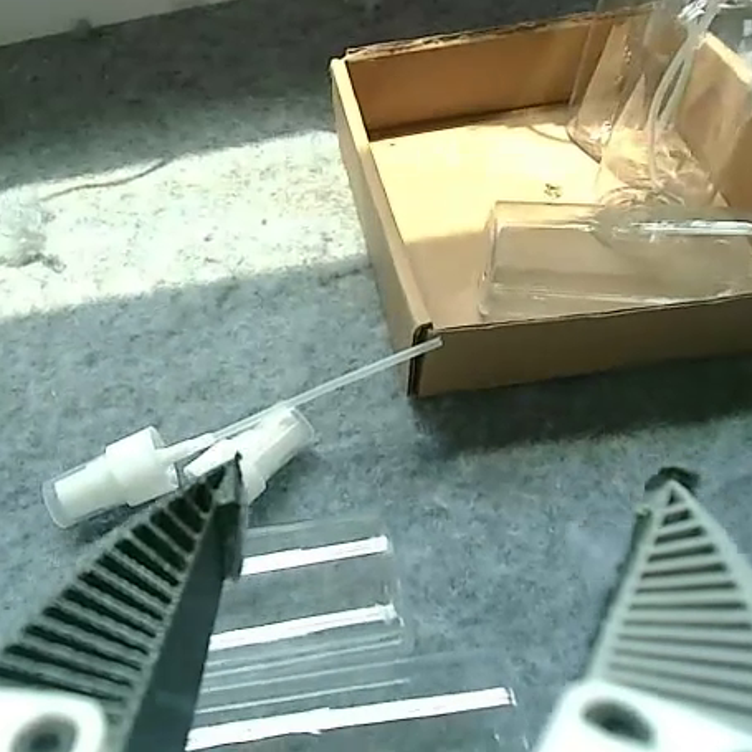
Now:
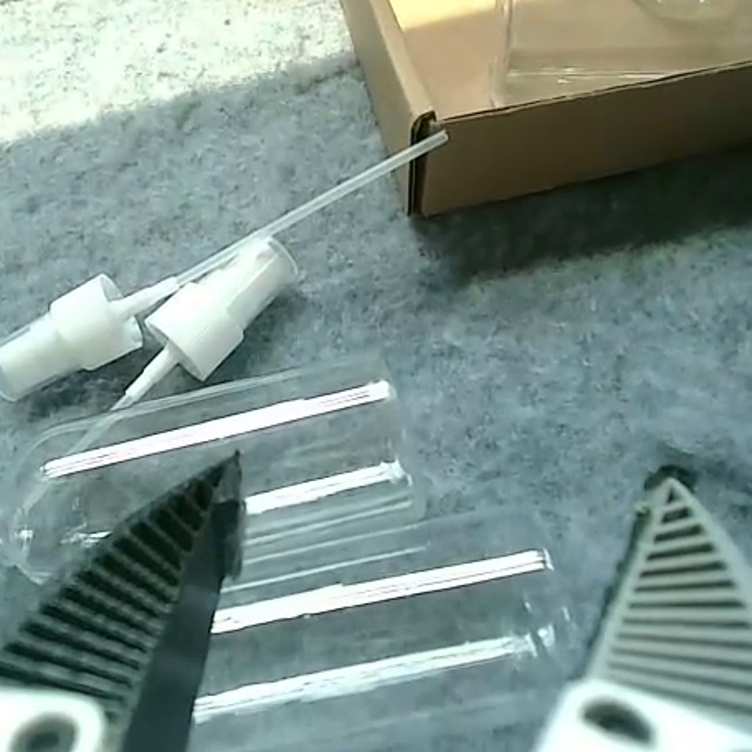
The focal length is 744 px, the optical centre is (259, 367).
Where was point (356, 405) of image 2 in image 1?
[358, 555]
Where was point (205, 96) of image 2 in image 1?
[243, 281]
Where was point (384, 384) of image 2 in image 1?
[383, 539]
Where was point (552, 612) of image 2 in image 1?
[516, 742]
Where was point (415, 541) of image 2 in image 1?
[403, 674]
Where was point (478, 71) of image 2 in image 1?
[468, 283]
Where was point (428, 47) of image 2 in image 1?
[428, 259]
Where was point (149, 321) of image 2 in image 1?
[188, 469]
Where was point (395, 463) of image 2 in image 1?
[390, 606]
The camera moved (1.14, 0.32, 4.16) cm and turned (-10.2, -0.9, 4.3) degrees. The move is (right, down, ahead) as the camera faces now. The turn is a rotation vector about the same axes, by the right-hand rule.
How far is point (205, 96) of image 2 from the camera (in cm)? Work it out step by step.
Match in image 1: (243, 281)
Lens distortion: small
With the camera's turn undone = (243, 281) rotated by (10.2, 0.9, -4.3) degrees = (243, 144)
Shift in y = 144 − 96 = 48 px
Pixels from centre = 144 − 367 = -223 px
Depth = (focal length × move down − pixels from centre × move ahead) / shift = (744 × 0.32 − (-223) × 4.16) / 48 = (238.08 − (-927.68)) / 48 = 1165.76 / 48 = 24.3 cm
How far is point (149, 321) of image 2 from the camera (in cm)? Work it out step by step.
Match in image 1: (188, 469)
Lens distortion: small
With the camera's turn undone = (188, 469) rotated by (10.2, 0.9, -4.3) degrees = (203, 341)
Shift in x = 203 − 149 = 54 px
Pixels from centre = 203 − 259 = -56 px
Depth = (focal length × move right − pixels from centre × move ahead) / shift = (744 × 1.14 − (-56) × 4.16) / 54 = (848.16 − (-232.96)) / 54 = 1081.12 / 54 = 20.0 cm
